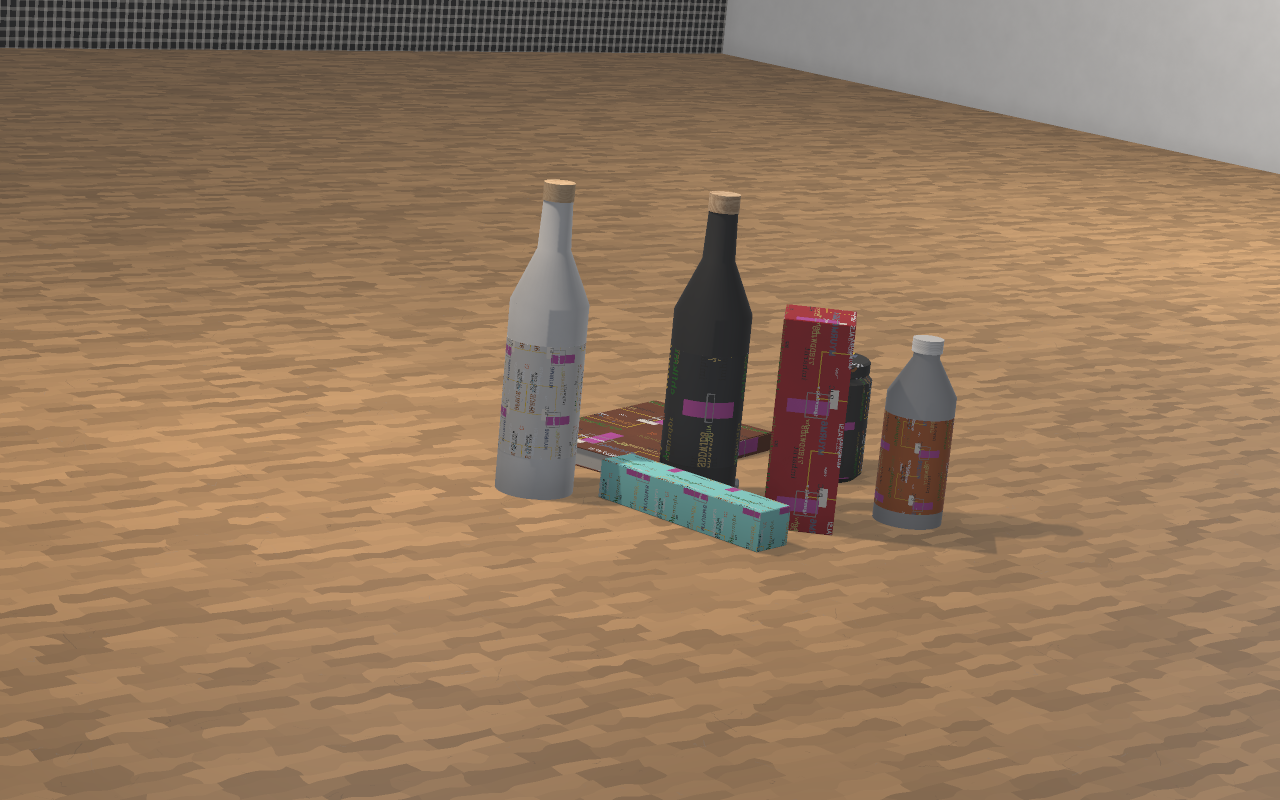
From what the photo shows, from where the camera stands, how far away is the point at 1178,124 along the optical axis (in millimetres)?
5489

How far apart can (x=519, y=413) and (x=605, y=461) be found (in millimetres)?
99

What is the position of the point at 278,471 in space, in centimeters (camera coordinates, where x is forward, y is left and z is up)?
(244.2, 34.7, -6.9)

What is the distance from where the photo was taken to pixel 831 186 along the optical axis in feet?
14.93

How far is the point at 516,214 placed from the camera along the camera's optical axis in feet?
13.00

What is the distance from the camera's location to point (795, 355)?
7.763 feet

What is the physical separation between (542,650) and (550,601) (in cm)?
12.4

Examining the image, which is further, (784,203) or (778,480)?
(784,203)

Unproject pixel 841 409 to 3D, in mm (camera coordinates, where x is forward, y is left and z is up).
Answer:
(2374, -188, -9)

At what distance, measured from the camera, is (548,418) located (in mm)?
2411

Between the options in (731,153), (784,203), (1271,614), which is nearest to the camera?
(1271,614)

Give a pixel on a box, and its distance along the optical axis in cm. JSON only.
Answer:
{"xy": [810, 414], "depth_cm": 237.8}

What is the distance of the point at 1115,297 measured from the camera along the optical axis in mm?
3745

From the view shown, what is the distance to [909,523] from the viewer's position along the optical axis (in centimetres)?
244.7

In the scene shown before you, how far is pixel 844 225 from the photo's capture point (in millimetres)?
4149

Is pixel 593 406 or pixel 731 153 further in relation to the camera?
pixel 731 153

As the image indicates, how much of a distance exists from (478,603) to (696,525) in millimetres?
325

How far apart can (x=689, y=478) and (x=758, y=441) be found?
275 mm
